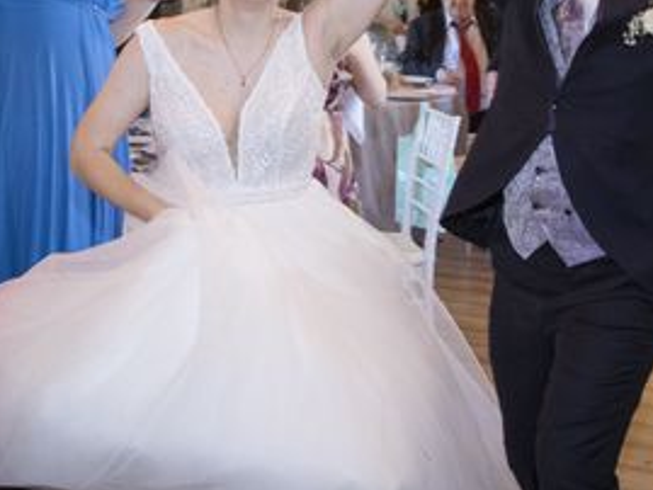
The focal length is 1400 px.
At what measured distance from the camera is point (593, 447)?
8.79ft

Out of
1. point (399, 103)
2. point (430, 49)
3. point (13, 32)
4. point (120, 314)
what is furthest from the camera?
point (430, 49)

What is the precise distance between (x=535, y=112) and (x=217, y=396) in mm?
850

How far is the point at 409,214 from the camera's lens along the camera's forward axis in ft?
16.1

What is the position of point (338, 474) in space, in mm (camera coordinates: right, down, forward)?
(20, 389, 2434)

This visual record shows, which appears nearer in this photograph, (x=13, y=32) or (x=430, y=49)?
(x=13, y=32)

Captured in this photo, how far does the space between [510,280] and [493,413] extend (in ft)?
0.89

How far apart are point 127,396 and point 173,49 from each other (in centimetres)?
81

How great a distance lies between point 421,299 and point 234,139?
516 millimetres

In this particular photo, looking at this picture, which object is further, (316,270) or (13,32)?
(13,32)

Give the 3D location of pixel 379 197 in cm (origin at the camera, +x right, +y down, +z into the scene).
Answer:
(27, -24, 705)

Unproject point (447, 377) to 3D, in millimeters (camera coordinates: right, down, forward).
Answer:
(238, 258, 2794)

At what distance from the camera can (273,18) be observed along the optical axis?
9.94ft

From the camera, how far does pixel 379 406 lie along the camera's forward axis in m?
2.56

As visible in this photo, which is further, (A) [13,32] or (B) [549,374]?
(A) [13,32]

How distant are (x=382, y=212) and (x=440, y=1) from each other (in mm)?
2258

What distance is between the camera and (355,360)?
2.62m

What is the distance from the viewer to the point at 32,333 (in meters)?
2.72

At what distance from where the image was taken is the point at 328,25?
9.64 ft

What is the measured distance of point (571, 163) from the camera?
8.87 feet

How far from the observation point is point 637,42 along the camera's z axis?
270cm

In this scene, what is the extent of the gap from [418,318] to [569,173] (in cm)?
43

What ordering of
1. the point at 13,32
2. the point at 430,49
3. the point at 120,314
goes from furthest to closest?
1. the point at 430,49
2. the point at 13,32
3. the point at 120,314
